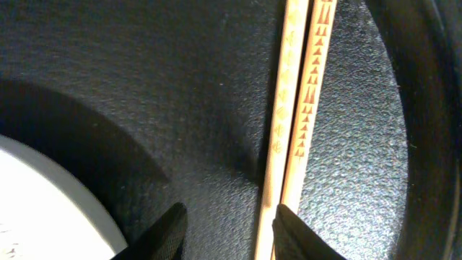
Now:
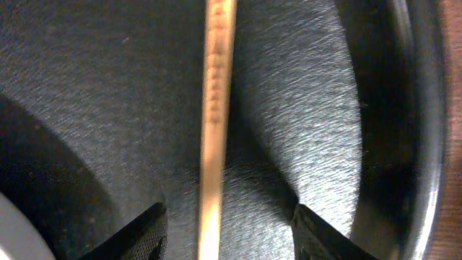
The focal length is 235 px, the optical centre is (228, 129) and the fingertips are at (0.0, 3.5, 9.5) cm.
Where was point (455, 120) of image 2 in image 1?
out of view
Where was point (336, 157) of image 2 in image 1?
[385, 188]
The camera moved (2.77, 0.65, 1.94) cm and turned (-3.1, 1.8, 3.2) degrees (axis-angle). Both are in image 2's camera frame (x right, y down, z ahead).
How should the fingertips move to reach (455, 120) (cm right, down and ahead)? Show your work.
Same point in image 1: out of view, so can't triangulate
Depth by eye ≈ 8.9 cm
Right of the camera = (x − centre x) × depth / focal length = (455 − 228) × 8.9 / 235 = 8.6 cm
Down from the camera = (y − centre y) × depth / focal length = (120 − 129) × 8.9 / 235 = -0.3 cm
Offset = (right, down, depth) − fingertips = (8.6, -0.3, 8.9) − (0.0, 3.5, 9.5) = (8.6, -3.8, -0.6) cm
Would the fingertips close on that exact spot? no
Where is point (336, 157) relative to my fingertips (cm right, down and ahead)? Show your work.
Same point in image 1: (385, 188)
Lens distortion: small
Without the rotation = (385, 188) rotated by (3.1, -1.8, -3.2) degrees = (376, 165)
Parallax in x = 376 − 336 = 40 px
Pixels from centre = 376 − 228 = 148 px
Depth = (focal length × move right − pixels from centre × move ahead) / parallax = (235 × 2.77 − 148 × 1.94) / 40 = (650.95 − 287.12) / 40 = 363.83 / 40 = 9.1 cm
Right of the camera = (x − centre x) × depth / focal length = (336 − 228) × 9.1 / 235 = 4.2 cm
Down from the camera = (y − centre y) × depth / focal length = (157 − 129) × 9.1 / 235 = 1.1 cm
Offset = (right, down, depth) − fingertips = (4.2, 1.1, 9.1) − (0.0, 3.5, 9.5) = (4.2, -2.4, -0.4) cm
Would the fingertips close on that exact spot? no
